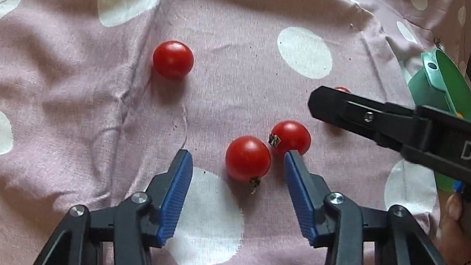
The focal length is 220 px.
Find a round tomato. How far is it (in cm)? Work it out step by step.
Location: (248, 159)
Edge pixels: (240, 181), (255, 137)
Size in pixels = √((255 - 240)² + (181 - 137)²) = 46 px
True size ≈ 2.9 cm
Depth = focal length × true size / size in pixels = 220 × 2.9 / 46 = 13.9 cm
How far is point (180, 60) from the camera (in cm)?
14.9
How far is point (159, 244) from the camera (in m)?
0.06
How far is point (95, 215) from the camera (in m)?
0.07
